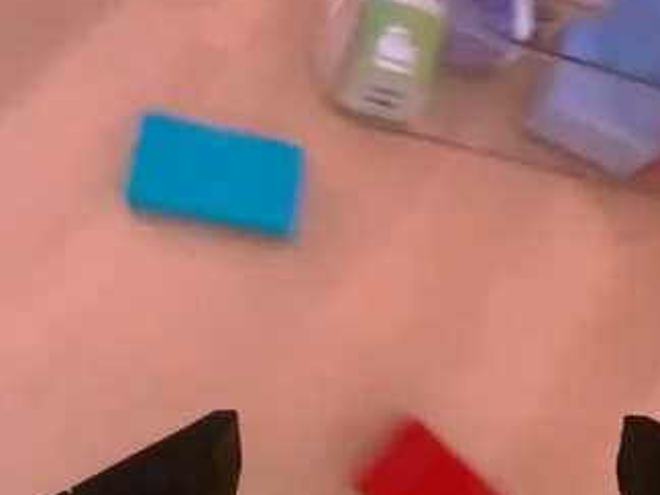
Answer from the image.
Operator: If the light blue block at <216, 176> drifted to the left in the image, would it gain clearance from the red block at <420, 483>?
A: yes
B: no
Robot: A
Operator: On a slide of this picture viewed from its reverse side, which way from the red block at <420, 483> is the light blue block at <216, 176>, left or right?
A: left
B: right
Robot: B
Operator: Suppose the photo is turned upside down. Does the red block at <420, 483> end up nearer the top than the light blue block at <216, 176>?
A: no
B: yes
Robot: B
